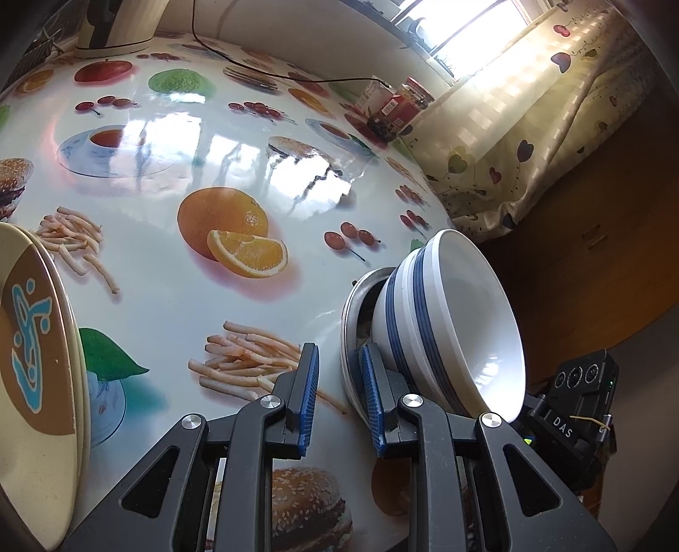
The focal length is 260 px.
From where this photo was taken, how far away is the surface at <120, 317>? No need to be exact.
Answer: approx. 9 cm
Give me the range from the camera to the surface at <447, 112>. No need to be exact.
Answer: approx. 50 cm
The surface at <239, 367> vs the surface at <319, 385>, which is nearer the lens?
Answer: the surface at <239, 367>
